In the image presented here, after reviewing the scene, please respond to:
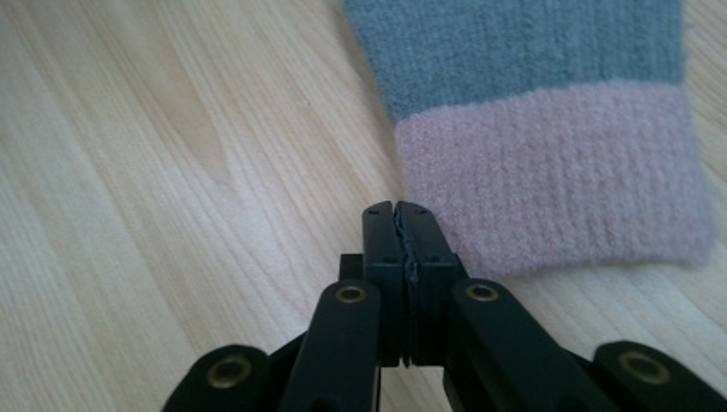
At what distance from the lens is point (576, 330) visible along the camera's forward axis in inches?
4.32

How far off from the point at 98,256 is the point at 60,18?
0.324ft

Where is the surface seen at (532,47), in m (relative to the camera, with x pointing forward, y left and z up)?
(0.116, -0.053, 0.050)

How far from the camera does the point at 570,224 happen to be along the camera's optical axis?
110 mm

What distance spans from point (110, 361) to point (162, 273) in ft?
0.109

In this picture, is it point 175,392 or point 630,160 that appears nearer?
point 175,392

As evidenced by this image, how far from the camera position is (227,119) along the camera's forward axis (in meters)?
0.133

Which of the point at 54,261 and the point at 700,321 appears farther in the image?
the point at 54,261

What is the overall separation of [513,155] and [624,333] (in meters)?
0.061

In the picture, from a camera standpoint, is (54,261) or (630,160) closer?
(630,160)

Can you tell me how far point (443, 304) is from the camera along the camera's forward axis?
0.073 metres

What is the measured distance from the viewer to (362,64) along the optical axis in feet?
0.427

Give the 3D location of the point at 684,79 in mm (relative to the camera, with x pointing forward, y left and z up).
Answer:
(115, -100, 39)

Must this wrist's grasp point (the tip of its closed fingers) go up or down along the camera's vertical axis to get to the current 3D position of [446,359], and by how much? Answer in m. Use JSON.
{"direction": "down", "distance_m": 0.023}

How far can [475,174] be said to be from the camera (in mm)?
97

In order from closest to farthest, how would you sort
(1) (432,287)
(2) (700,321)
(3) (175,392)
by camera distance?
(3) (175,392) → (1) (432,287) → (2) (700,321)

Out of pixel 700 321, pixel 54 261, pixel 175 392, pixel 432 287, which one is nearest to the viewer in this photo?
pixel 175 392

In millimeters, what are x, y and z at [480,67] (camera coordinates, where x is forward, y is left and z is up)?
(119, -38, 44)

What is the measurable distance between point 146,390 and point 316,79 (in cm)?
11.9

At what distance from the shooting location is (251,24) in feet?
0.452

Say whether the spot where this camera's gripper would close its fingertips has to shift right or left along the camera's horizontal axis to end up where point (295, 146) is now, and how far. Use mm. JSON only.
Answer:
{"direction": "left", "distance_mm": 32}

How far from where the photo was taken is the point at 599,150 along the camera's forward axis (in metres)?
0.109

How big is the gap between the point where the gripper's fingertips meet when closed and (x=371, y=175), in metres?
0.021

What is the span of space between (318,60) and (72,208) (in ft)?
0.341

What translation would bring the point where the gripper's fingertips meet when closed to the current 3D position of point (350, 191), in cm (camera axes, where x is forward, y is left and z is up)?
(1.1, 1.3, 1.1)

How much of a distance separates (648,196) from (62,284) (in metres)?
0.192

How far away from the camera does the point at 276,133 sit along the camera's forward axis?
0.130 m
